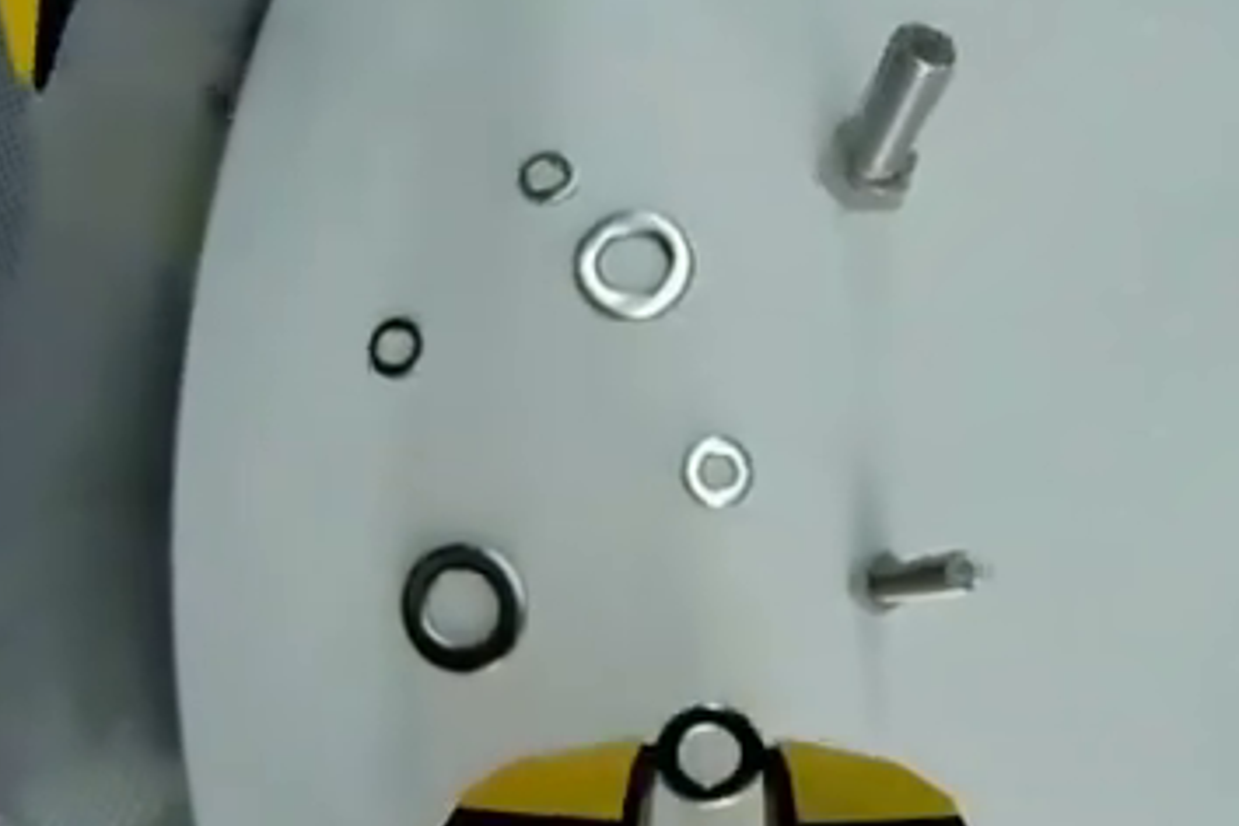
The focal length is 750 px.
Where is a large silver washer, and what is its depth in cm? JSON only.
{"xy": [635, 264], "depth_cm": 22.5}
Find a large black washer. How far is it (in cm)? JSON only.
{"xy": [467, 607], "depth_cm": 19.7}
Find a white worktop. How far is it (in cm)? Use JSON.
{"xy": [1209, 264], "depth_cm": 24.1}
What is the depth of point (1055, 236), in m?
0.237
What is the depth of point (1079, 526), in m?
0.212
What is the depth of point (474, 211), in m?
0.228
